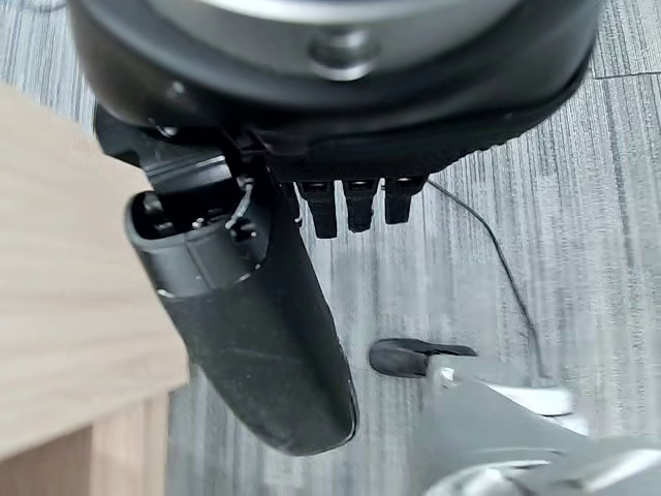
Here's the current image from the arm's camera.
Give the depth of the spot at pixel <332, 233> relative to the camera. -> 15.0 centimeters
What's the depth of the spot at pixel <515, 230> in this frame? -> 54.0 centimeters
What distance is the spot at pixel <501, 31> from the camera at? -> 3.7 centimeters
